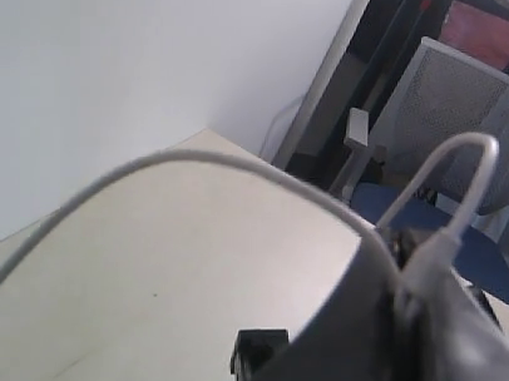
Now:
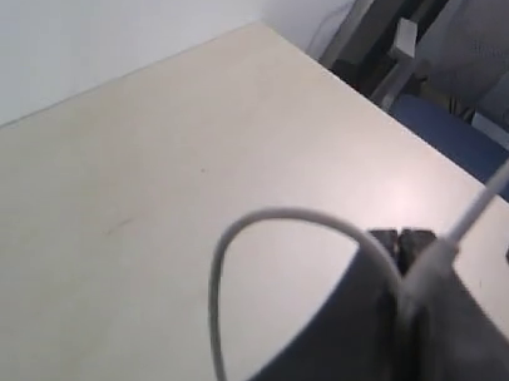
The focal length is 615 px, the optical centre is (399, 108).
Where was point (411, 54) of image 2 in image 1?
[364, 143]
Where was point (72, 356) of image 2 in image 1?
out of view
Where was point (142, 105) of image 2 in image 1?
[85, 234]
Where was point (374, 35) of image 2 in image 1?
[329, 124]
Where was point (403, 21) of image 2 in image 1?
[353, 111]
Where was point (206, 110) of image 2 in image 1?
[154, 230]
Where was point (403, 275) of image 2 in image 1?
on the gripper
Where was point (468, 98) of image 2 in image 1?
[427, 178]
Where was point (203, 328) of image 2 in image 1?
out of view
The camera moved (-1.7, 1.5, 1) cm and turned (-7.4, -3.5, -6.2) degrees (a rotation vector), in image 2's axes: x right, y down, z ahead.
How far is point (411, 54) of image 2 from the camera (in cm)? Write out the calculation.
In image 1: (364, 143)
Lens distortion: small
Corrected for the turn = (364, 143) rotated by (7.4, 3.5, 6.2) degrees = (402, 62)
Disparity in x = 402 − 411 = -9 px, too small to triangulate
Depth ≈ 132.1 cm
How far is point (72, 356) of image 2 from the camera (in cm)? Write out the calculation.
In image 1: out of view, so can't triangulate
Depth ≈ 43.6 cm
